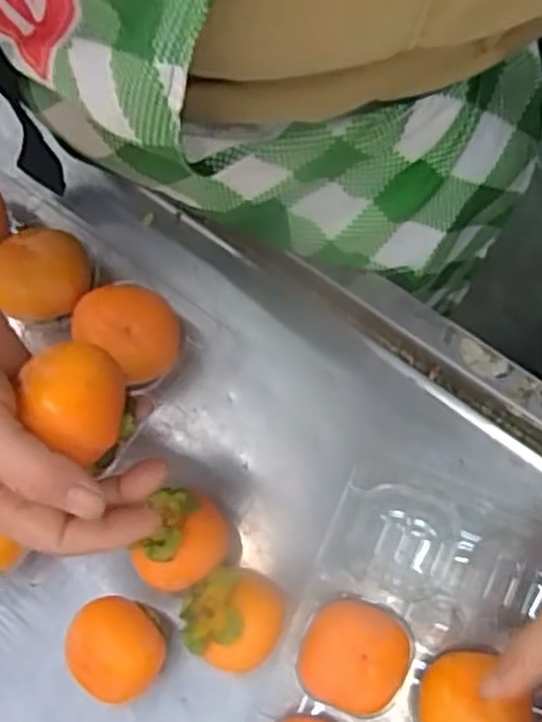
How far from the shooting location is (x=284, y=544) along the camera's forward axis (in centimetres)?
42.2

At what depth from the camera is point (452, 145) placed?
375mm

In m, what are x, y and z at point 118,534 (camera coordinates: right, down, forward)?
(-0.065, 0.075, 0.328)

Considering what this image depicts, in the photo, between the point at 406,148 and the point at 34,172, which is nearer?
the point at 406,148

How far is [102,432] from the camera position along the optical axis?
31.7cm

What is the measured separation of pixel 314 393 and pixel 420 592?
13.0 cm

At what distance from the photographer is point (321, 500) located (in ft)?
1.41

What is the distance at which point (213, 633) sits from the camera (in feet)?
1.20

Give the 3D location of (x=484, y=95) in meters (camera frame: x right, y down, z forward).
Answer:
(0.098, -0.117, 0.365)

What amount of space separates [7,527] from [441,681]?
0.709ft

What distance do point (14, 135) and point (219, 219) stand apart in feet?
0.47

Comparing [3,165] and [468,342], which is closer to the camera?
[468,342]

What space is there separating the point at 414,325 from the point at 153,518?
7.30 inches

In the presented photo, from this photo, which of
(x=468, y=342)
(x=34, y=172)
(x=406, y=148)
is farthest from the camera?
(x=34, y=172)

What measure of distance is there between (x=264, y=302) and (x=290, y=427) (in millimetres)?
77

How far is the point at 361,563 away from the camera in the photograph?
41.2cm

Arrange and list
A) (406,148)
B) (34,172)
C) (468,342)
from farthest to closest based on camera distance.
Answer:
(34,172)
(468,342)
(406,148)

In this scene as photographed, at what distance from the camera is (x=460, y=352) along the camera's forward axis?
42.1cm

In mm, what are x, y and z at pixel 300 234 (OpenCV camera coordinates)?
(17, -63, 421)

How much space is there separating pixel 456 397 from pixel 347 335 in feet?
0.24

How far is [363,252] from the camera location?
1.396ft

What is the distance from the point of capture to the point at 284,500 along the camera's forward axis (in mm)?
429
